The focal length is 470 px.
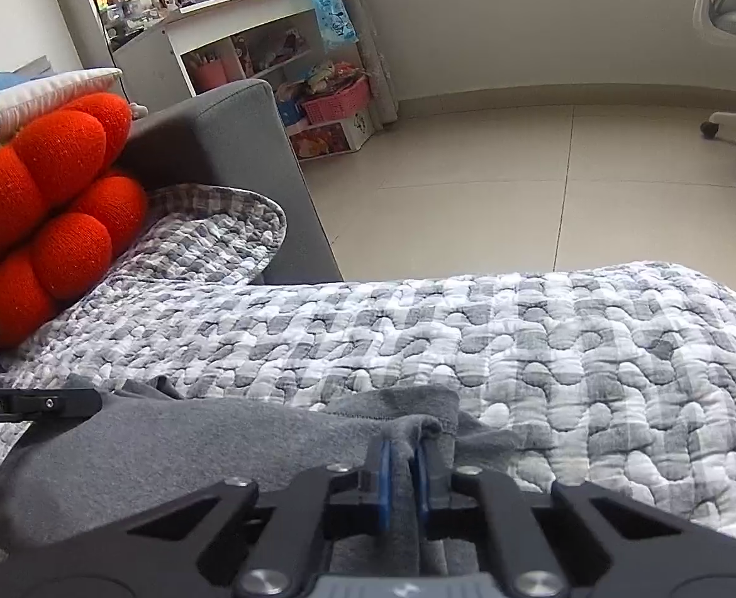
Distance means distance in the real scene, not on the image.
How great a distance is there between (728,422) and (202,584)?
0.693 ft

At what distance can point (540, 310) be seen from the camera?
0.257 meters

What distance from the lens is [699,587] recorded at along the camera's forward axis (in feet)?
0.136

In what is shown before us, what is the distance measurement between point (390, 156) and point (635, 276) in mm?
1525

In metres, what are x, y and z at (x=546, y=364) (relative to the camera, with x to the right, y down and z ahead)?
(0.088, 0.032, 0.217)

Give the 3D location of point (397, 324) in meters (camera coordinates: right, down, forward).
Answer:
(0.018, 0.015, 0.287)

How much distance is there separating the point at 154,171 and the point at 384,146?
129.5 centimetres

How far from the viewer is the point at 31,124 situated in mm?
473

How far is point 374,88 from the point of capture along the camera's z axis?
1.872m

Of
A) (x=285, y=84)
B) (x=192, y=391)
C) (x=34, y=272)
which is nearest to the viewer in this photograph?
(x=192, y=391)

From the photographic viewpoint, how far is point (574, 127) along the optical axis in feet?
4.845

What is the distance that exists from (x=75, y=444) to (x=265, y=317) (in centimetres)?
16.8

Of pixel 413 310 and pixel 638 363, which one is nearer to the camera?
pixel 638 363

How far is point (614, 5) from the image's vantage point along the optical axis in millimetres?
1348

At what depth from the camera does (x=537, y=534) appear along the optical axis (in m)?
0.065

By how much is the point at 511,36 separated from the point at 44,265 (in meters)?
1.803

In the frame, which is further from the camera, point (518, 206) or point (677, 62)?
point (677, 62)

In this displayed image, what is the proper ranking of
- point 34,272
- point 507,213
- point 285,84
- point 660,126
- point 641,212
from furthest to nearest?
point 285,84, point 660,126, point 507,213, point 641,212, point 34,272

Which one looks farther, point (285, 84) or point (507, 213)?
point (285, 84)

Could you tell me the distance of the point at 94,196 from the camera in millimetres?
560

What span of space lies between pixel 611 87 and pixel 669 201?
85.0cm

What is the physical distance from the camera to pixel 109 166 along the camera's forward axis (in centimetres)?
64.7

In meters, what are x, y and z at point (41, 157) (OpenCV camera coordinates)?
(-0.405, -0.182, 0.457)
